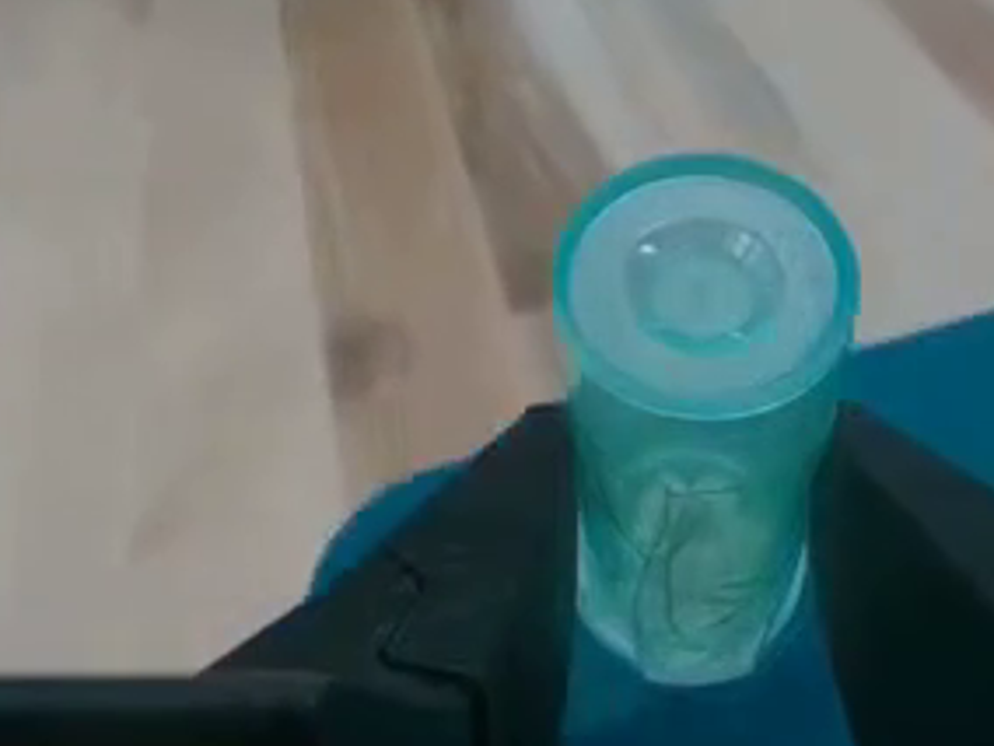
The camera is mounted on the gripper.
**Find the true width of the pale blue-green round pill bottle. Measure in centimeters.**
2.1

